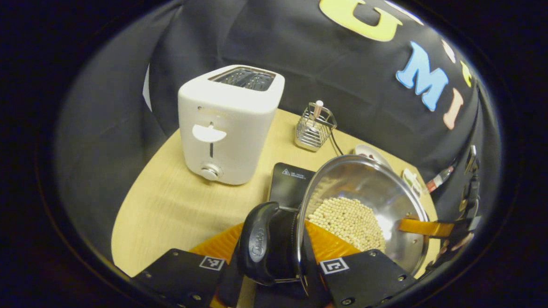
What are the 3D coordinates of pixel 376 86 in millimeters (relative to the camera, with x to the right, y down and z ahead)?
(398, -305, 427)

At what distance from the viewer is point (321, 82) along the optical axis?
18.19 inches

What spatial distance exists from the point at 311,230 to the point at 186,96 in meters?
0.204

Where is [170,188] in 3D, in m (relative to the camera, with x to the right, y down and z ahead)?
(-0.183, 0.067, 0.211)

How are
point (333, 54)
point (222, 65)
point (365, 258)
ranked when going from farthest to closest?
point (222, 65) → point (333, 54) → point (365, 258)

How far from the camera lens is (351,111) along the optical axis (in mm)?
527

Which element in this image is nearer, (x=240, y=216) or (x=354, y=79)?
(x=240, y=216)

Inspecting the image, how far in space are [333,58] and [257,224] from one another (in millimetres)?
564

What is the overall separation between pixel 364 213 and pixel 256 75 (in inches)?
14.93

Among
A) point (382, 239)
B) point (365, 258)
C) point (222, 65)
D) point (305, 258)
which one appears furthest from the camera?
point (222, 65)

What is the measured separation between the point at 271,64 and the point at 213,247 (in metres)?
0.553

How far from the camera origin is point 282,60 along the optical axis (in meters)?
0.418

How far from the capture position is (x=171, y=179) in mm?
225

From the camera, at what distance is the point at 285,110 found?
559 millimetres

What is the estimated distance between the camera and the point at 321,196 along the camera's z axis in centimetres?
21.0

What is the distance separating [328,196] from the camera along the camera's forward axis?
0.220 m

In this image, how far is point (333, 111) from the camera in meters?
0.544

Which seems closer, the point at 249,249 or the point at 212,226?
the point at 249,249

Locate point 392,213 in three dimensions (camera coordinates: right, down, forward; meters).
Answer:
(0.241, 0.136, 0.211)

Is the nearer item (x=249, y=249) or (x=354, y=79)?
(x=249, y=249)

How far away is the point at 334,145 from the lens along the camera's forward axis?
18.79 inches

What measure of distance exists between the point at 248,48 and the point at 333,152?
1.621 feet

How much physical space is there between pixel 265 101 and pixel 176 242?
25.6 cm
